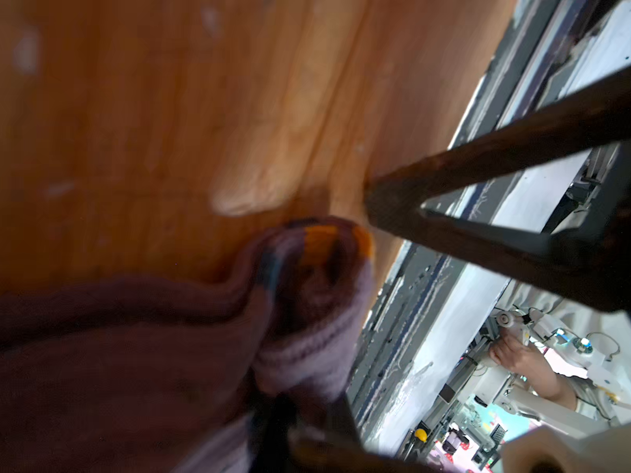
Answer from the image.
1. Range to the spot at pixel (563,85)?
[A] 0.17 metres
[B] 0.08 metres
[A]
2. What distance separates the spot at pixel (305,182) from the camera?
[A] 0.06 metres
[B] 0.10 metres
[A]
3. Which has the larger depth value, the spot at pixel (25,254) or the spot at pixel (488,254)?
[A] the spot at pixel (488,254)
[B] the spot at pixel (25,254)
[A]
4. What's the camera's distance to the spot at pixel (345,243)?
[A] 0.07 metres
[B] 0.04 metres
[A]
5. is the spot at pixel (438,173) nearer to camera compared to the spot at pixel (422,389)
[A] No
[B] Yes
[B]
